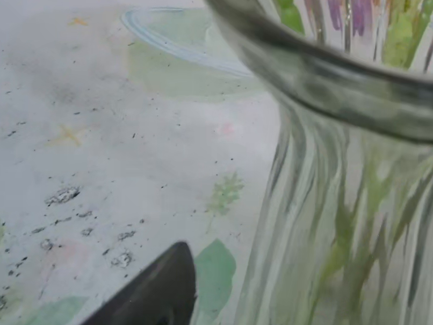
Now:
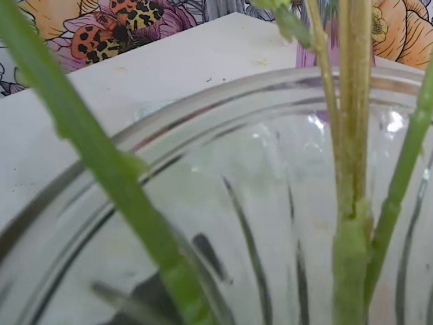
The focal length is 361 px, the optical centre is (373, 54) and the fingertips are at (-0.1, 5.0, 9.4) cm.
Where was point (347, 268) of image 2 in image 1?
[396, 49]
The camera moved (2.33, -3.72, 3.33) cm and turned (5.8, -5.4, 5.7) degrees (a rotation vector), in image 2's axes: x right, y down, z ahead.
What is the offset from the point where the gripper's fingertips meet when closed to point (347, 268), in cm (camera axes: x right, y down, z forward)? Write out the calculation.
In image 1: (396, 49)
Lens distortion: small, but non-square pixels can throw off triangulation
Estimated depth ~ 8.3 cm
Right of the camera ~ -0.6 cm
Down from the camera ~ 4.6 cm
Offset = (right, down, depth) - fingertips = (-0.6, 4.6, 8.3) - (-0.1, 5.0, 9.4) = (-0.5, -0.4, -1.1) cm
Between the fingers? yes
